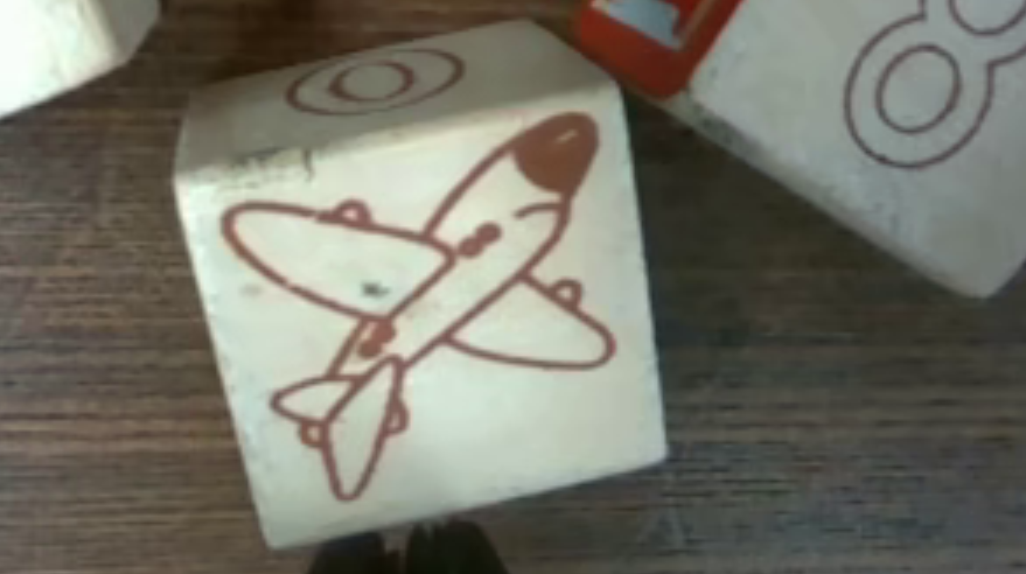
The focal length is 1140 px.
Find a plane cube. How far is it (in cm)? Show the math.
Pixel: (407, 208)
Edge pixels: (211, 324), (639, 233)
Apparent span = sqrt((639 - 211)^2 + (324 - 233)^2) = 438 px
Physical span ≈ 3.0 cm
Depth = focal length * physical span / apparent span = 1140 * 3.0 / 438 = 7.8 cm
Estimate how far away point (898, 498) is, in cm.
12.4
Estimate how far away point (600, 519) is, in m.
0.121
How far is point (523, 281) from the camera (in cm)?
7.9
